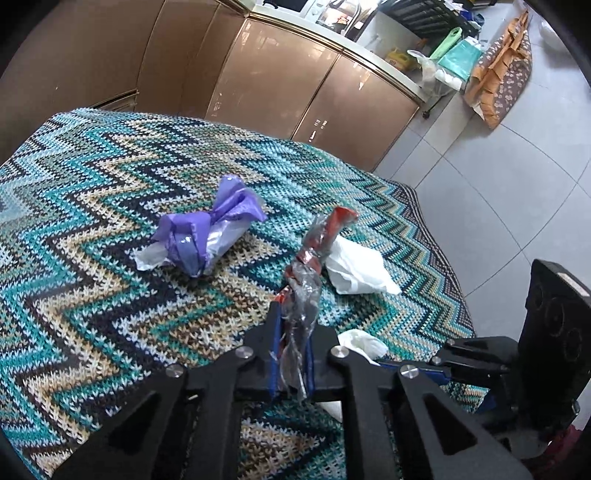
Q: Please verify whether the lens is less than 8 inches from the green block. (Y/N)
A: Not in the image
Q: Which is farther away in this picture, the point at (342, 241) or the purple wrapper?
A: The point at (342, 241)
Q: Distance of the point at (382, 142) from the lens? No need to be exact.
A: Around 38 inches
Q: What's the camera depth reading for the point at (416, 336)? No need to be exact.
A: Around 7 inches
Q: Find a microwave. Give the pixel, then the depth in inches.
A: No microwave in view
